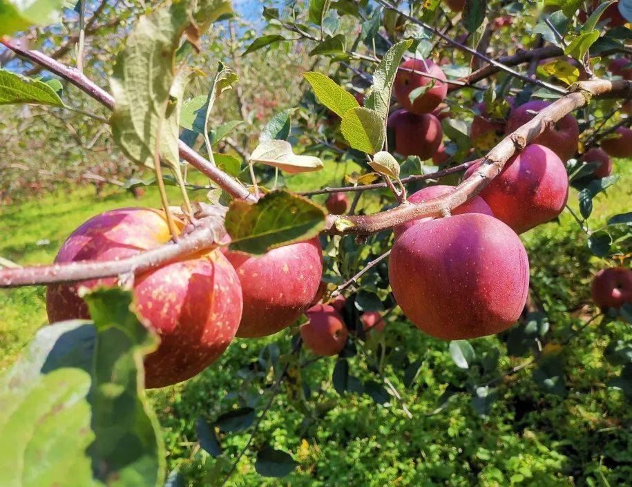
In this picture, how far from the camera is the green leaf near (273, 222)?
(a) 28.3 centimeters
(b) 13.4 centimeters
a

Distance of the ripe red apple near (158, 292) from the lens?
(a) 28.4 centimeters
(b) 13.3 centimeters
a

the ripe red apple near (158, 292), width
(a) 15.3 centimeters
(b) 25.8 centimeters
(c) 9.1 centimeters
c

